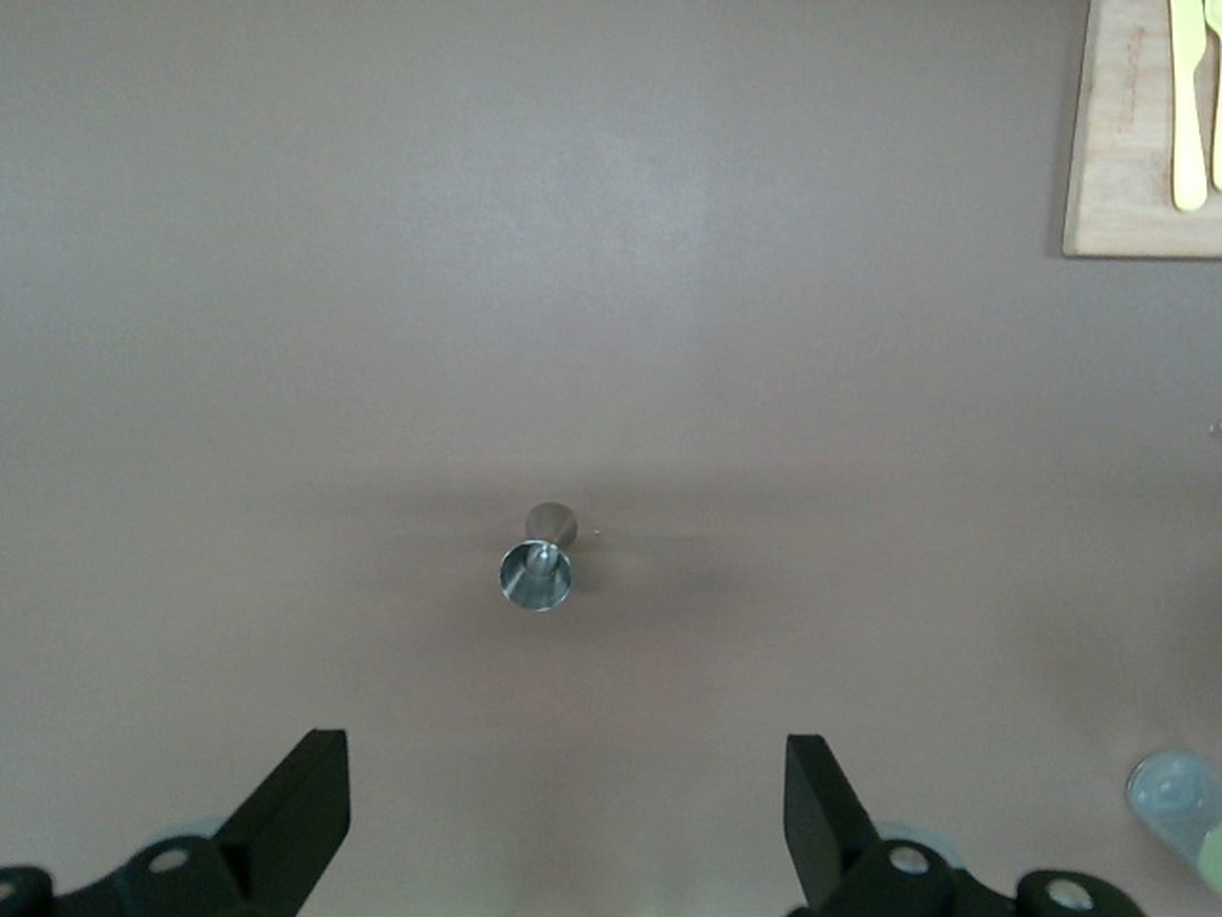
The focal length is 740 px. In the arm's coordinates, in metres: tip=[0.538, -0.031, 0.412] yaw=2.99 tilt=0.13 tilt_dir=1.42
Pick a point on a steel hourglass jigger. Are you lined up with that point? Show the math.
Steel hourglass jigger: at (537, 572)
Going straight down, the gripper lands at: (603, 429)
Error right in the image ≈ -0.044 m
Error up in the image ≈ -0.076 m
Image right, in the arm's axes = (cos(yaw), sin(yaw)) = (cos(2.99), sin(2.99)) = (-0.989, 0.151)
Image up, in the arm's axes = (-sin(yaw), cos(yaw)) = (-0.151, -0.989)
Move = error right × image right + error up × image up = -0.044 × (-0.989, 0.151) + (-0.076) × (-0.151, -0.989) = (0.055, 0.069) m
Target = tip + move = (0.538, -0.031) + (0.055, 0.069) = (0.593, 0.038) m
Length of the move = √(0.055² + 0.069²) = 0.088 m
Lined up (within 0.02 m)? 0.088 ≥ 0.02, so no
